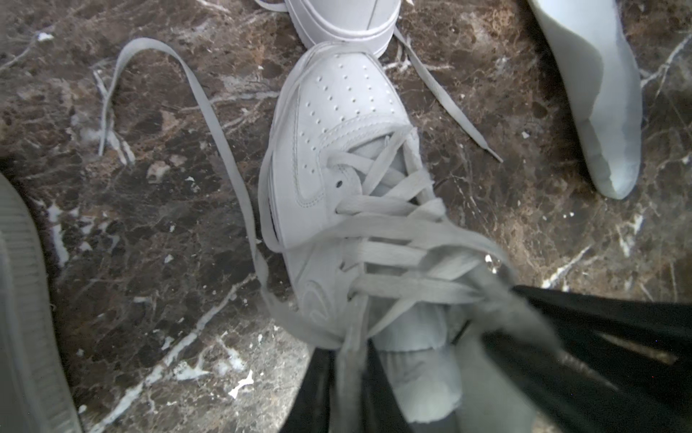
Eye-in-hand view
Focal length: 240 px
[request] From fingertips to the shoe located at 580,24, what's the distance in centimeters? Number only.
[reply] 32.2
